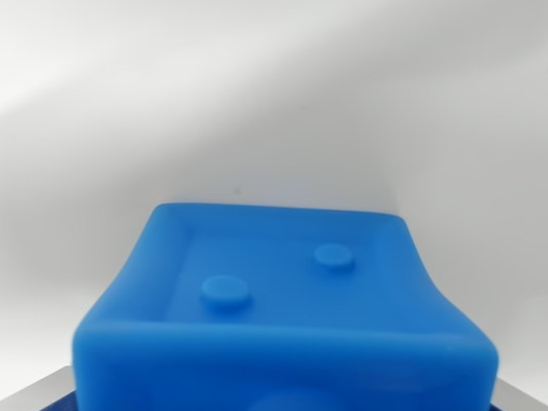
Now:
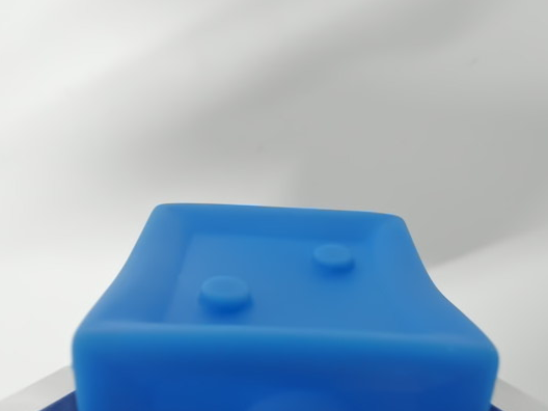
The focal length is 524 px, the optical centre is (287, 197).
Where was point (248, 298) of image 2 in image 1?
moved
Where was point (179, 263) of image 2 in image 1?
moved
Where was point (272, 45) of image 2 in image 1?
[254, 39]
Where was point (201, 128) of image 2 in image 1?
[150, 163]
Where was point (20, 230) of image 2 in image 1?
out of view
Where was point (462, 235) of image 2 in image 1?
[534, 316]
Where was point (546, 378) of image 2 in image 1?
out of view
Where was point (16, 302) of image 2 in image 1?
out of view
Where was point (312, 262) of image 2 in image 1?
moved
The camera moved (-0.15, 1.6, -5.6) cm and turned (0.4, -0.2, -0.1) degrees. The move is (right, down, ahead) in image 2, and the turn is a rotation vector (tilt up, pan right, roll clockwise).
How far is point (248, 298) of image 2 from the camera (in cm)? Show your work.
Same point in image 1: it moved, so can't triangulate
Depth ≈ 7.7 cm
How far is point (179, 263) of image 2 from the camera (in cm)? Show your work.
Same point in image 1: it moved, so can't triangulate
Depth ≈ 8.8 cm
